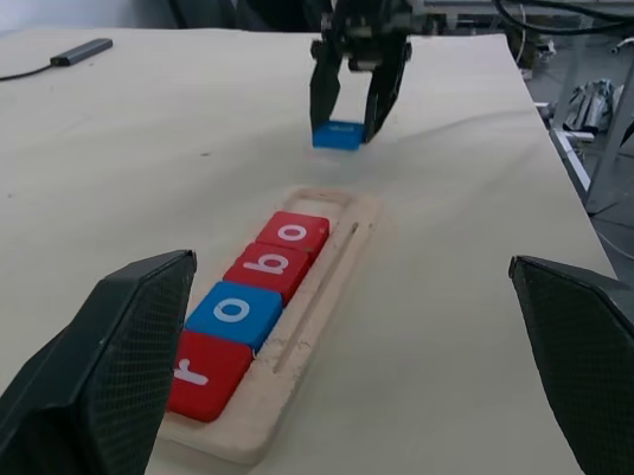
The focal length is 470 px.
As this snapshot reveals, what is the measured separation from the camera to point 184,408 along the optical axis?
0.157 m

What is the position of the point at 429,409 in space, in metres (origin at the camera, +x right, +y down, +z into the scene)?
(0.041, 0.062, 0.166)

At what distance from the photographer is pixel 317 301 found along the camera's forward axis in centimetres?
20.4

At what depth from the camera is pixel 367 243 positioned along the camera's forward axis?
0.852 feet

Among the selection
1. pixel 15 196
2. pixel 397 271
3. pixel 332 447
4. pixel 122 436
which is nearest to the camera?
pixel 122 436

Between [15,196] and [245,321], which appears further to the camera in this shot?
[15,196]

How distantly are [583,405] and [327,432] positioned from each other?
4.03 inches

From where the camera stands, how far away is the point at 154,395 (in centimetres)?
7.9

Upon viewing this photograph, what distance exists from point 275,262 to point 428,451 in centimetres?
10.3

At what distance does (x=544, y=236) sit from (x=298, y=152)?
18.5 cm

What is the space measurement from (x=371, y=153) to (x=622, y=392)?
30.1 cm

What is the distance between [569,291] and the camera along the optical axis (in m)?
0.080

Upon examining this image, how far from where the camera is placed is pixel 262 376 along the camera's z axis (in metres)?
0.173

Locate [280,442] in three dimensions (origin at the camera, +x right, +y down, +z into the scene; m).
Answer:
(-0.012, 0.070, 0.157)

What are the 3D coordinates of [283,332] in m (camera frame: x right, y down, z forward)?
(-0.013, 0.039, 0.189)

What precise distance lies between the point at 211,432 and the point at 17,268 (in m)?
0.156

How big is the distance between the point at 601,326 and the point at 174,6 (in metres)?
0.983

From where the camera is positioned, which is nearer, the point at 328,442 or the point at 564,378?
the point at 564,378

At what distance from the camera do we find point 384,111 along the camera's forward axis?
32.5 centimetres

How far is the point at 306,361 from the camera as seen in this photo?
7.09 inches

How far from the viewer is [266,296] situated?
196mm

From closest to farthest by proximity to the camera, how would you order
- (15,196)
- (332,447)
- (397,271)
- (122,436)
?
(122,436) → (332,447) → (397,271) → (15,196)

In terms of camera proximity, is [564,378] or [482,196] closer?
[564,378]
